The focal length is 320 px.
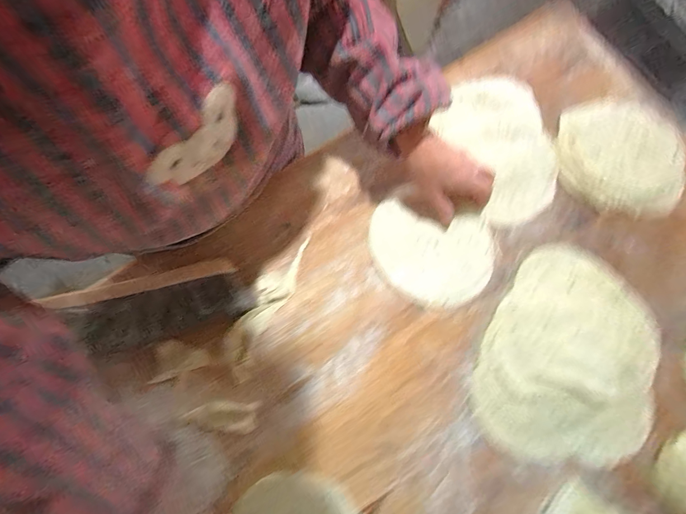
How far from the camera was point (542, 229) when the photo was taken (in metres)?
0.45

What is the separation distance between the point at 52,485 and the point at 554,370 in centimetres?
48.2

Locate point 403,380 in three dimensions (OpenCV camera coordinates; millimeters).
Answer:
(79, 161, 406)

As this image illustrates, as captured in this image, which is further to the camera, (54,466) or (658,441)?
(658,441)

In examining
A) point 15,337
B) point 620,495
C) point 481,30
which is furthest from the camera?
point 481,30

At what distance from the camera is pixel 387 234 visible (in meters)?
0.44

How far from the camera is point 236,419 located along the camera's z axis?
384mm

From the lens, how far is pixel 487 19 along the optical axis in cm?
170.3

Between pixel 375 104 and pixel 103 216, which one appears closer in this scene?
pixel 103 216

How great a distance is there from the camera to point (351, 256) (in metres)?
0.43

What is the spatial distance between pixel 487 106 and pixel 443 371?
1.261ft

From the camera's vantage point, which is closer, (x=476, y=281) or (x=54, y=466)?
(x=54, y=466)

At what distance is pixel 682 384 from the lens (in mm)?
400

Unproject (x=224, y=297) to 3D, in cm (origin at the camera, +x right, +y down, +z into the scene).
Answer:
(-15.0, 5.2, 40.2)

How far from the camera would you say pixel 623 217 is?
1.457ft

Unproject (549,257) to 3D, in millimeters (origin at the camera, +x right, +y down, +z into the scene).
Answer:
(284, 2, 432)

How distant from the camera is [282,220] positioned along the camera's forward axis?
1.453 ft

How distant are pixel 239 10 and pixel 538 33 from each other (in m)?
0.54

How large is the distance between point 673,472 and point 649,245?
0.935ft

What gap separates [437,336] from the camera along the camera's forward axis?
1.353 feet

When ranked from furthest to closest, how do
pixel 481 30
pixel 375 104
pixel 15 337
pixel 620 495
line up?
pixel 481 30 > pixel 620 495 > pixel 375 104 > pixel 15 337

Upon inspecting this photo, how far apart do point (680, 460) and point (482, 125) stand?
0.49 metres

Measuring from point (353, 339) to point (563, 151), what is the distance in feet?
1.34
